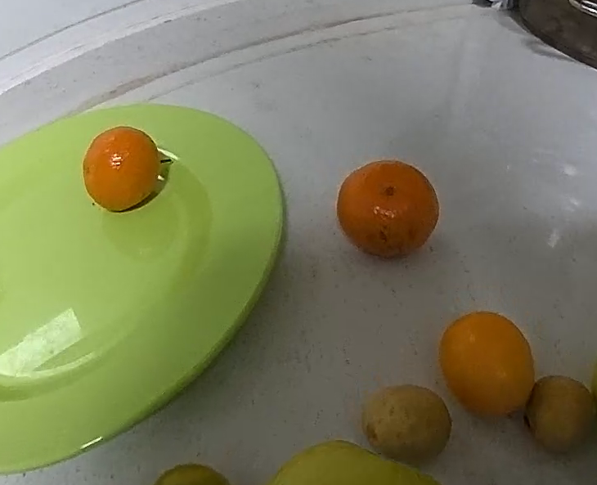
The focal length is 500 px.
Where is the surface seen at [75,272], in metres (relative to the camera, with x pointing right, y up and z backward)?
(-0.103, -0.009, -0.219)

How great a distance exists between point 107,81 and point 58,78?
0.038 m

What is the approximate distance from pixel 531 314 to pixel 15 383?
0.722ft

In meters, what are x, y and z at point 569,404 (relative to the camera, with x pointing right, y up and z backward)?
(0.092, -0.051, -0.145)

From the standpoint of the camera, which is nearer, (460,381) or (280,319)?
(460,381)

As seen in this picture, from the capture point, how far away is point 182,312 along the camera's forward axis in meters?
0.190

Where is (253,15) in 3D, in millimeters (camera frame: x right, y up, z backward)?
(-38, 183, -374)

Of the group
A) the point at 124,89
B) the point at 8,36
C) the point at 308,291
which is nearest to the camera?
the point at 308,291

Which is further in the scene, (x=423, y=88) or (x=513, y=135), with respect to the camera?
(x=423, y=88)

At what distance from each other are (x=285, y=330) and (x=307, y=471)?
3.95 inches

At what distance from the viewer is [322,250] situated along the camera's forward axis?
226mm

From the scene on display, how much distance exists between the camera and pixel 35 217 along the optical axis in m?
0.249

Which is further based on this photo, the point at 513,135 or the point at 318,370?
the point at 513,135

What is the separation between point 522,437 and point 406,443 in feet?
0.172

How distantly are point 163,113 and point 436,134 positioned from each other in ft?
0.521

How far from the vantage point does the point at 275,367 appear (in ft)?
0.606

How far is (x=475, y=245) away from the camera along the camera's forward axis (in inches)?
8.91

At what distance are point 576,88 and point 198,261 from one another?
1.086 feet

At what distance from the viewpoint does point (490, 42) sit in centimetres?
40.6

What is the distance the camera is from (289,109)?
1.030 ft

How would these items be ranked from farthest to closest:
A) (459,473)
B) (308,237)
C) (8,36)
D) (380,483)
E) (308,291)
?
(8,36)
(308,237)
(308,291)
(459,473)
(380,483)

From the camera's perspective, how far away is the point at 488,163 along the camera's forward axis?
272mm

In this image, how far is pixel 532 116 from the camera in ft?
1.035
